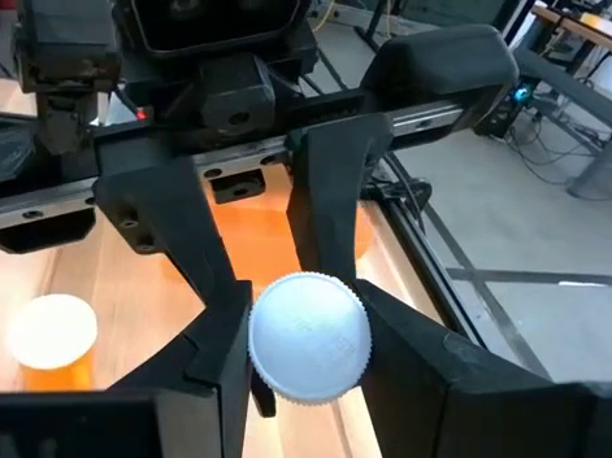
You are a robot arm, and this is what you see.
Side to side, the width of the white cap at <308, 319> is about 2.5 centimeters.
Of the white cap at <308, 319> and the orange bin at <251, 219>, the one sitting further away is the orange bin.
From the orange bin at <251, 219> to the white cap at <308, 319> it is 26.3 centimeters.
